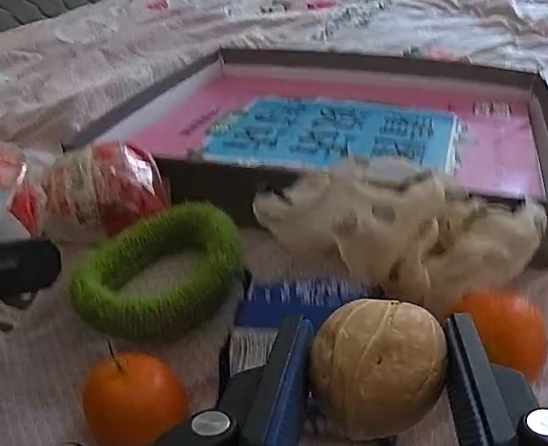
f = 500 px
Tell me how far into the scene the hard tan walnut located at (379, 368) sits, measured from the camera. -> approx. 9.9 cm
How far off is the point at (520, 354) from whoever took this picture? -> approx. 14.5 cm
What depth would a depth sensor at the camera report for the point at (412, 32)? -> approx. 56.0 cm
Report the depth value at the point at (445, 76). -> approx. 39.8 cm
